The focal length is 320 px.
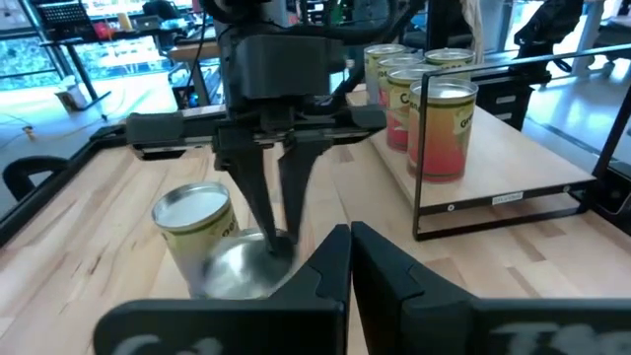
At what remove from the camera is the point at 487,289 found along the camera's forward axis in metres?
0.288

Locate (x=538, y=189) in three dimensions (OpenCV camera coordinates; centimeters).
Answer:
(23.3, 1.0, 33.5)

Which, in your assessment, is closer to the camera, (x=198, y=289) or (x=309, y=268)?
(x=309, y=268)

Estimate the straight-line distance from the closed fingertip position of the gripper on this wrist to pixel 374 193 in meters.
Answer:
0.329

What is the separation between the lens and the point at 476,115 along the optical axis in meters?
0.500

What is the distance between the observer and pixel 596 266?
296 millimetres

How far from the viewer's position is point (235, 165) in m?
0.217

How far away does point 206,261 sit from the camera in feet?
0.892

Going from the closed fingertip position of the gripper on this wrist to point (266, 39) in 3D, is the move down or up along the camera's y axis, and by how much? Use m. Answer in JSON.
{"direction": "up", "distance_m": 0.092}

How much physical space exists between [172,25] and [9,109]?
2.265 m

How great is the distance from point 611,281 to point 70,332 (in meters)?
0.494

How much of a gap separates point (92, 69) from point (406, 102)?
14.397ft

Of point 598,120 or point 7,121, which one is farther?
point 7,121

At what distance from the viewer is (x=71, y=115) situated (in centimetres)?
352.5

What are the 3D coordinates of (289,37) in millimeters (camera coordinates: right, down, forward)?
(-16, -76, 169)

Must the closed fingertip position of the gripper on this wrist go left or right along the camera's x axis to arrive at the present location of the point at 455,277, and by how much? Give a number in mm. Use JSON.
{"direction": "right", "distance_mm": 121}

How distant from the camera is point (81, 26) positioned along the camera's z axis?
3.137 metres

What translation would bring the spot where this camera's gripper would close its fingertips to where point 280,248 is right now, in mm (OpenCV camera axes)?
(-37, 29, 116)

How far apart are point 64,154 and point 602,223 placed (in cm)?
336.2

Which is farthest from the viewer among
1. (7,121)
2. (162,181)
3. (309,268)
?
(7,121)

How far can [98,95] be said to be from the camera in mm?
3648

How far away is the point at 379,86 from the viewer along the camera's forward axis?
51.5cm

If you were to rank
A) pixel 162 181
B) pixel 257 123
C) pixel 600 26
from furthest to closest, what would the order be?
pixel 600 26, pixel 162 181, pixel 257 123

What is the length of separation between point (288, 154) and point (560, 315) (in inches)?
8.20

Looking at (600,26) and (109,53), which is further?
(109,53)

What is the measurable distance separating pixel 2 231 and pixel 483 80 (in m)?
0.901

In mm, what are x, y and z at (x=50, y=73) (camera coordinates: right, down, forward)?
(-3044, -1217, 3591)
